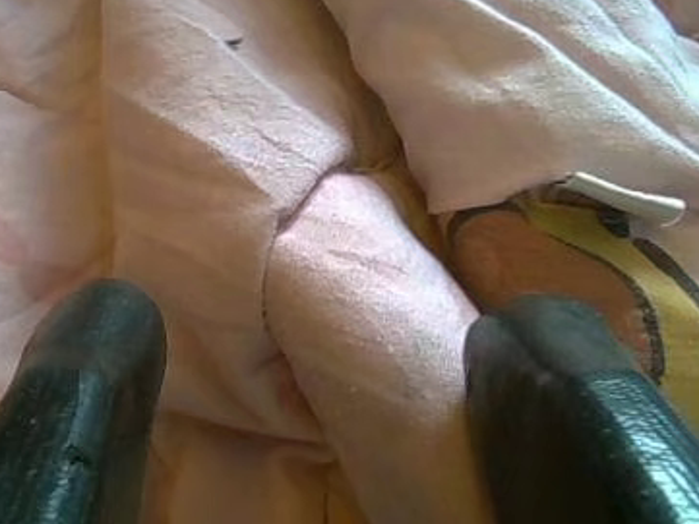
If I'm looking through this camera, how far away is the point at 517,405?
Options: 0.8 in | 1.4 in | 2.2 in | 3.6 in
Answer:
3.6 in
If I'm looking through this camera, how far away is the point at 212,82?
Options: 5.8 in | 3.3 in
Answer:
5.8 in
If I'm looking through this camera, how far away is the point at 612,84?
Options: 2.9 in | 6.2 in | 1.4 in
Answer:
6.2 in
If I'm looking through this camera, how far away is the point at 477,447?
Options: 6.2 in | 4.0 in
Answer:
4.0 in
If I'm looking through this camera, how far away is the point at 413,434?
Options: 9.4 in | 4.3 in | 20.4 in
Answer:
4.3 in
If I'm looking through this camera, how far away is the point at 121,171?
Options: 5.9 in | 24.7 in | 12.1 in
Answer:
5.9 in
